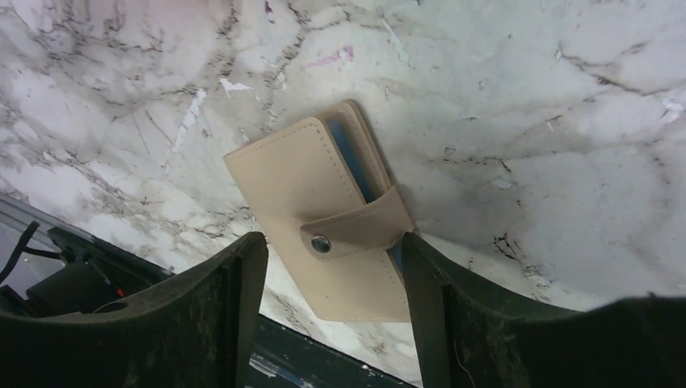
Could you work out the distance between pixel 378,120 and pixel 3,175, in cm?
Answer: 50.4 centimetres or so.
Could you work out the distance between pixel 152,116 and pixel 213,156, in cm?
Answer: 4.9 centimetres or so.
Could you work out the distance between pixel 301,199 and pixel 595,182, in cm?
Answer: 11.1 centimetres or so.
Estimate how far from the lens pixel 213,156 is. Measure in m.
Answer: About 0.205 metres.
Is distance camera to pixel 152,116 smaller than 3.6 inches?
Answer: nope
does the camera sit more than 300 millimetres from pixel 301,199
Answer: nope
